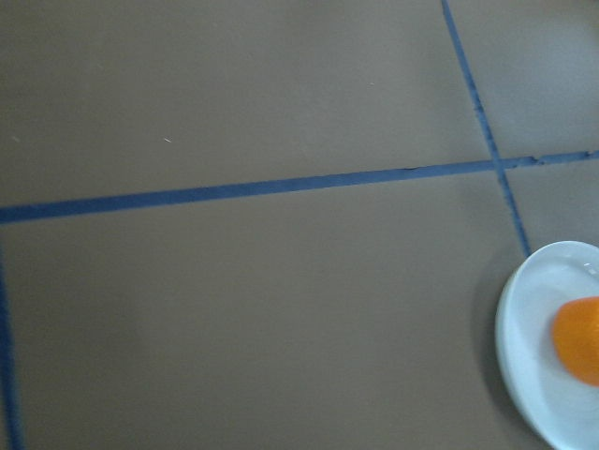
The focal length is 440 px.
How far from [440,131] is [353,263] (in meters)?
0.16

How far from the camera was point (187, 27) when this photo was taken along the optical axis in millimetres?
336

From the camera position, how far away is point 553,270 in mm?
395

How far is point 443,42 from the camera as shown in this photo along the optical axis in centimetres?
42.6

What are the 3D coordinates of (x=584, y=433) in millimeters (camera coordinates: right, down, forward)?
(239, 172, 362)

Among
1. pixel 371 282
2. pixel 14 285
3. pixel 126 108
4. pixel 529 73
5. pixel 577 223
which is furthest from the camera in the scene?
pixel 529 73

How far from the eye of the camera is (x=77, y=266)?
27.0 centimetres

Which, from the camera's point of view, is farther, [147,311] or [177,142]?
[177,142]

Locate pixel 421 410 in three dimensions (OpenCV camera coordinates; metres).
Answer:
(0.091, 0.136, 0.324)

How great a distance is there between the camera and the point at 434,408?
327 mm

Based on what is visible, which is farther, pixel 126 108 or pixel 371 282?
pixel 371 282

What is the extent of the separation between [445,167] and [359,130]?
8.7 cm

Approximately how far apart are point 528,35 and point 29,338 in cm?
53.9

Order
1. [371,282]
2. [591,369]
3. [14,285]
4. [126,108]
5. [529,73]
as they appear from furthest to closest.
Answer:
[529,73], [591,369], [371,282], [126,108], [14,285]

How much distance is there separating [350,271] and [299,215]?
0.189 ft

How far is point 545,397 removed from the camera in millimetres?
359

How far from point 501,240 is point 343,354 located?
0.608 feet

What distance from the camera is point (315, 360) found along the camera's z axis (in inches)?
12.05

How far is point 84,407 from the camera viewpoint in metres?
0.25

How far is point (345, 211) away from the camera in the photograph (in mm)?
344

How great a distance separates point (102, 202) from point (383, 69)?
262 mm

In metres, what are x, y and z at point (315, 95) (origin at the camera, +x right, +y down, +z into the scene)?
(0.013, -0.110, 0.360)

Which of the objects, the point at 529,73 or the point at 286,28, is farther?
the point at 529,73
